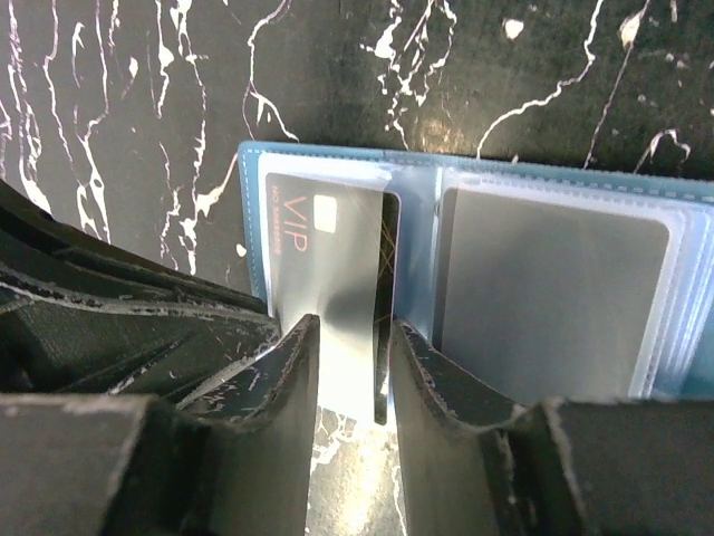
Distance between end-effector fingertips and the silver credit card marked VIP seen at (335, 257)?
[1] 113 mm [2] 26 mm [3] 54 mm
2
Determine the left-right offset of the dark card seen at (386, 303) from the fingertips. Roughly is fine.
Right 10 mm
